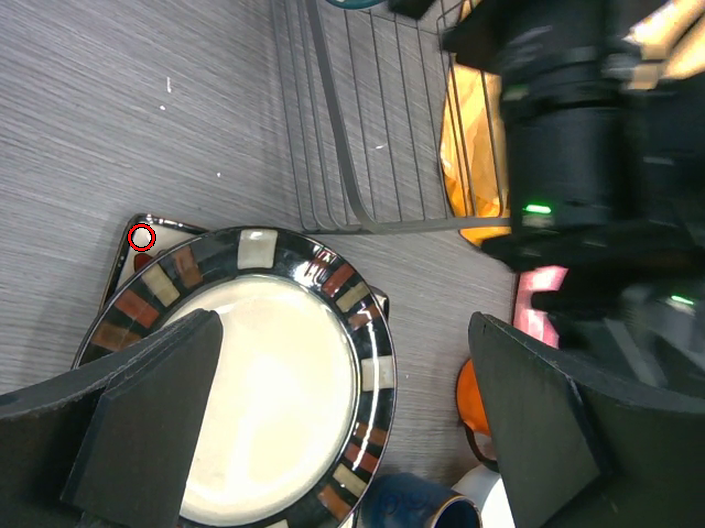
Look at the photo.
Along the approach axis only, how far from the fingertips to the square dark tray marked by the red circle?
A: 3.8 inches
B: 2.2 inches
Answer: A
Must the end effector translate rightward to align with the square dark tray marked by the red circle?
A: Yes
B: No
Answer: B
